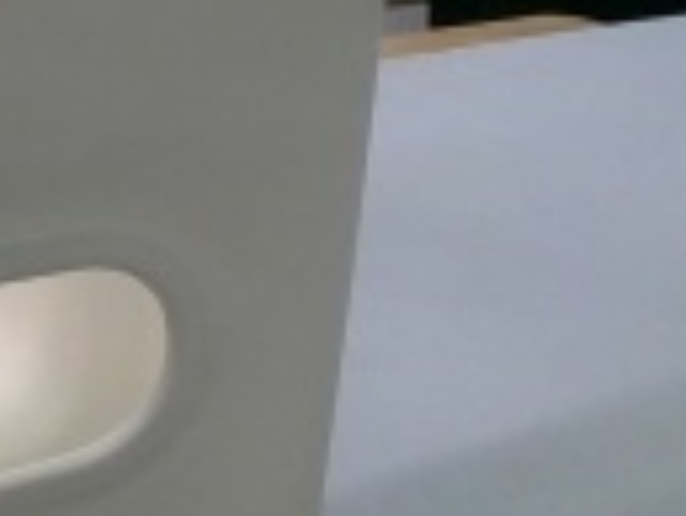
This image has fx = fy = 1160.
Q1. Estimate the camera's range to point [576, 289]. Measure in inches.
A1. 15.4 in

Q2. camera to point [529, 279] distance pls
Measure in inches.
A2. 15.6 in

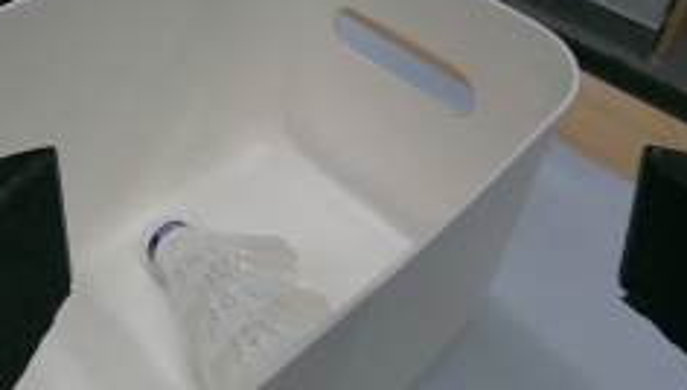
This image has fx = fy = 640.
Q3. Estimate the camera's range to point [400, 216]. Measure in inches.
A3. 13.5 in

Q4. camera to the shuttlecock at [231, 289] distance pls
Measure in inches.
A4. 10.8 in

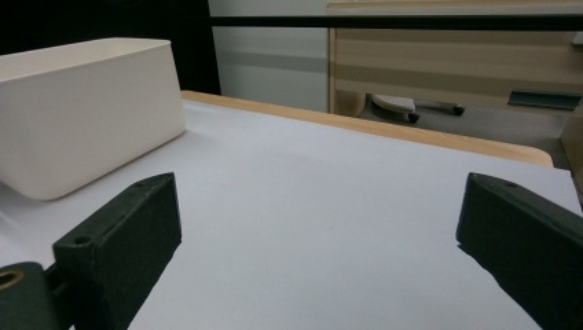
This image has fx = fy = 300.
Q5. Estimate the camera's range to the bin at [83, 103]. Measure in inches.
A5. 13.9 in

Q6. camera to point [550, 57] distance pls
Measure in inches.
A6. 43.5 in

